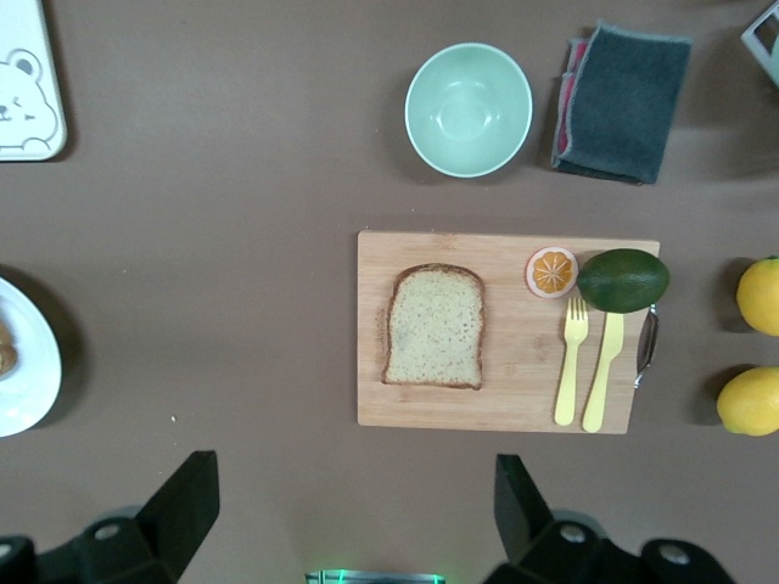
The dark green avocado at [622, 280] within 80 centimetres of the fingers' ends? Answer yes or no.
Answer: yes
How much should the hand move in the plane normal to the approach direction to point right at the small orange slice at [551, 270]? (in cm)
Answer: 19.0 centimetres to the right; 4.4 centimetres up
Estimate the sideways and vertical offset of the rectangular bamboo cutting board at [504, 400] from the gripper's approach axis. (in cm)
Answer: 15.0 centimetres to the right; 11.6 centimetres down
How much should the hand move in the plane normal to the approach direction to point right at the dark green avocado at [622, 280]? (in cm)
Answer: 24.1 centimetres to the right; 3.8 centimetres up
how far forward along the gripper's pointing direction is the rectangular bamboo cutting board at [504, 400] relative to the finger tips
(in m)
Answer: about 0.393 metres
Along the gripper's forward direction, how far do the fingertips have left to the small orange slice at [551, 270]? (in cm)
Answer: about 36.1 centimetres
